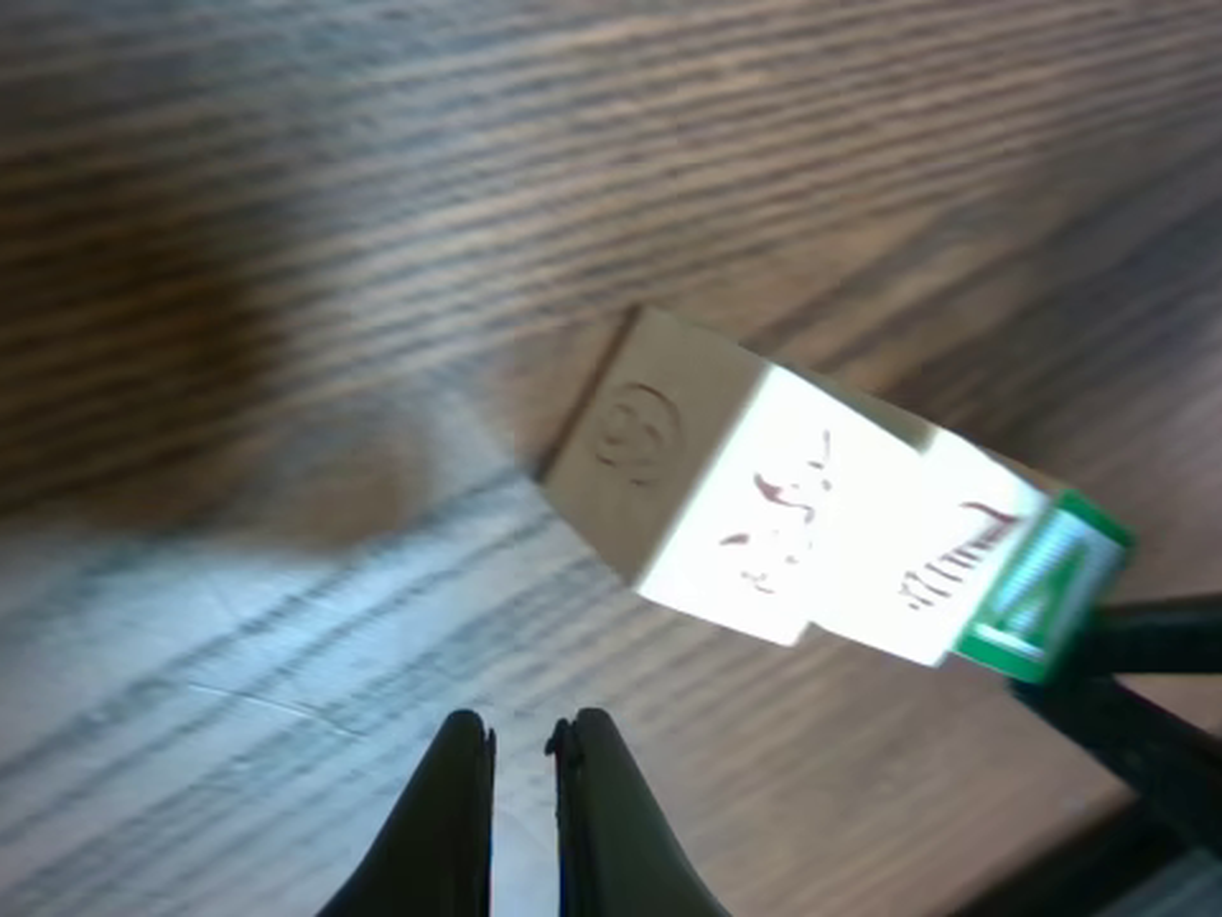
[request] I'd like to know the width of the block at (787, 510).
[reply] About 34 millimetres
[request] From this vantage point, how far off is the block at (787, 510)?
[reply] About 96 millimetres
